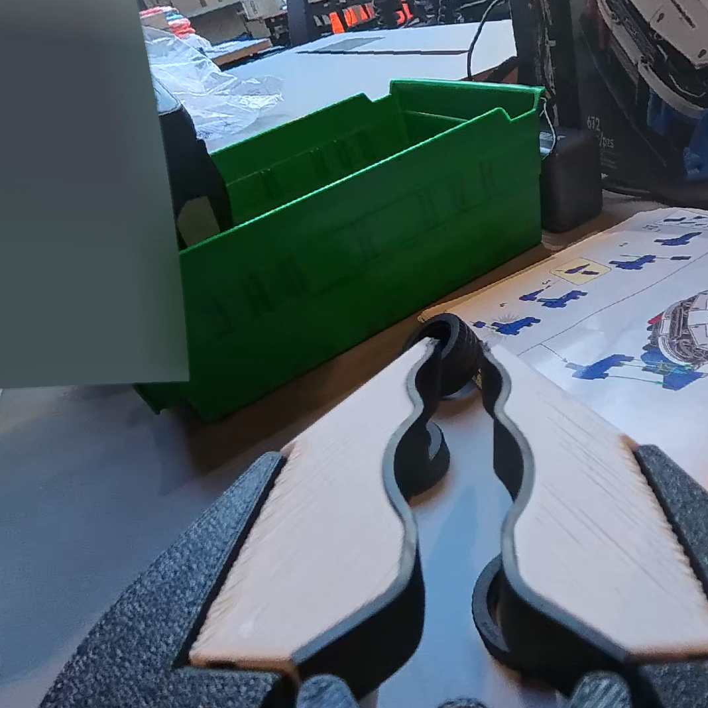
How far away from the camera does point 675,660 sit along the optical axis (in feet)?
0.176

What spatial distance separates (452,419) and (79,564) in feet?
0.658

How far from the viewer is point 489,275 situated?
0.379 meters

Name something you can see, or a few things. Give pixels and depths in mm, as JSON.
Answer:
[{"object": "green bin", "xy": [366, 233], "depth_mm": 328}, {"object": "black ribbed tyre", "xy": [467, 357], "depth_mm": 141}]

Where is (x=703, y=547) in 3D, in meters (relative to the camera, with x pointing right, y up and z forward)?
(0.050, -0.028, 0.066)

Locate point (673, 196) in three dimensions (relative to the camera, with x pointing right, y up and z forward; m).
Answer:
(0.231, 0.114, 0.356)

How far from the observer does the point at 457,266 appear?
367 millimetres

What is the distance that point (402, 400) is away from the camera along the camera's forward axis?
110 mm

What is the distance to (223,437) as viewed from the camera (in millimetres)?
338

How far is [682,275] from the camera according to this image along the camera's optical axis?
10.18 inches

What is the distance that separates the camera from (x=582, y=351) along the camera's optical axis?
0.244 meters

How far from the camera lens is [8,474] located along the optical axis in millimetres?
393
